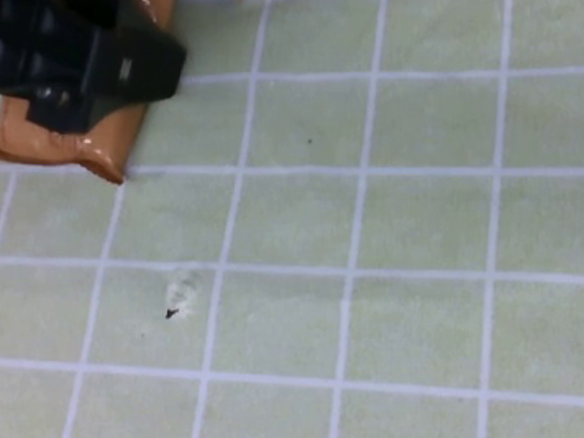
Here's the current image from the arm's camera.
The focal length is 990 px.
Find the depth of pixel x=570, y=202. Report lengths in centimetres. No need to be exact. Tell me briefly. Approximately 33 cm.
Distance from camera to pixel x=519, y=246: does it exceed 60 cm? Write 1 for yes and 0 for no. 0
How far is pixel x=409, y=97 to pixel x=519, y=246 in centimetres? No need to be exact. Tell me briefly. Estimated: 7 cm.
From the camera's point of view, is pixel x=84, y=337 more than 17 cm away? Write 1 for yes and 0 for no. 1
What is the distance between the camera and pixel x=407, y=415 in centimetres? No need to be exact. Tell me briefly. 32 cm.
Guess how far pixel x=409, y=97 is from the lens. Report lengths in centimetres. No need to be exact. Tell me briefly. Estimated at 37 cm.
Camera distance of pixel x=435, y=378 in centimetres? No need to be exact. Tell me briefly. About 32 cm from the camera.
